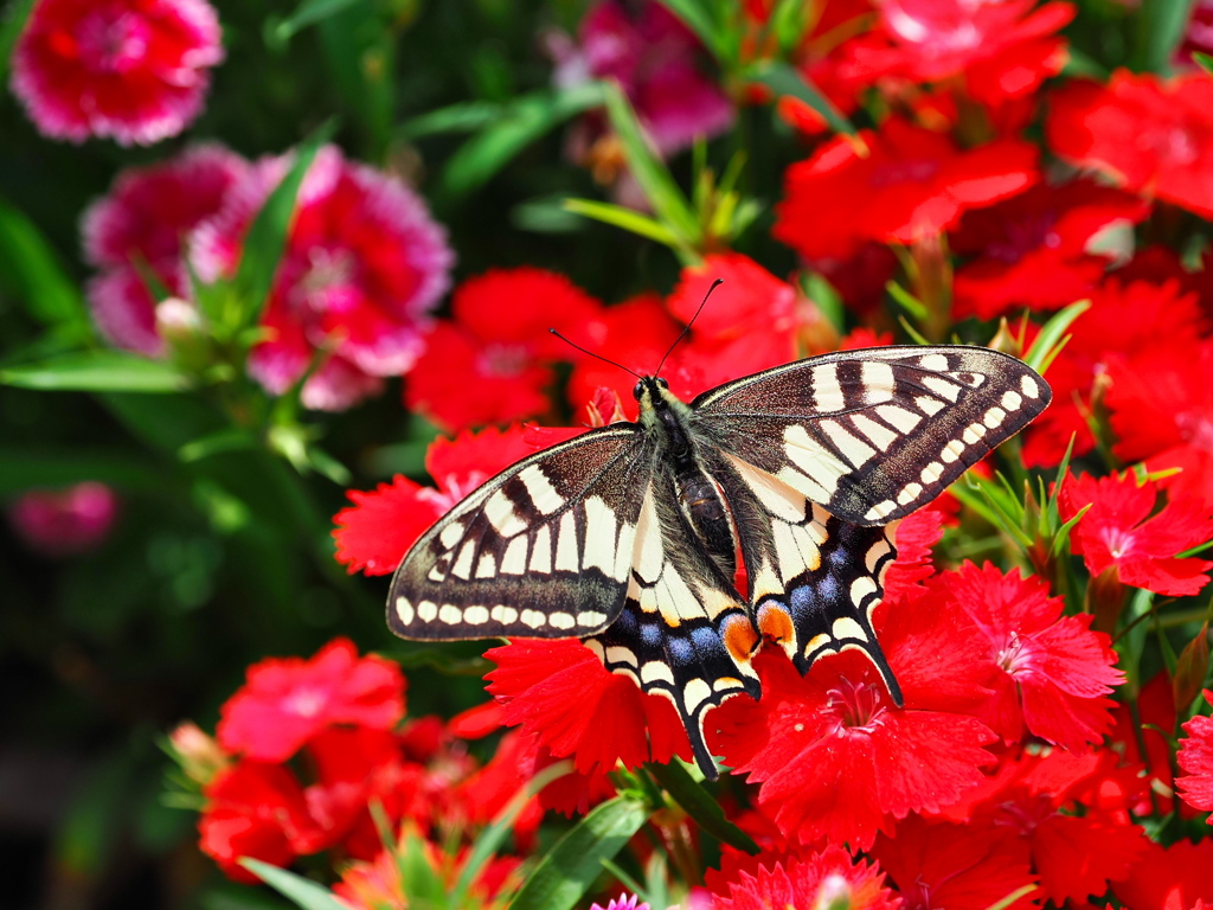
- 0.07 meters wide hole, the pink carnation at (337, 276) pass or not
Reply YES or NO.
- YES
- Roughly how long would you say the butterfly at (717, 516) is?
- I'd say 0.066 meters.
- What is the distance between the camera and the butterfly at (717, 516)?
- Approximately 0.171 meters.
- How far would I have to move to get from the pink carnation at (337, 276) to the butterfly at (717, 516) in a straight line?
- Straight line: 0.094 meters.
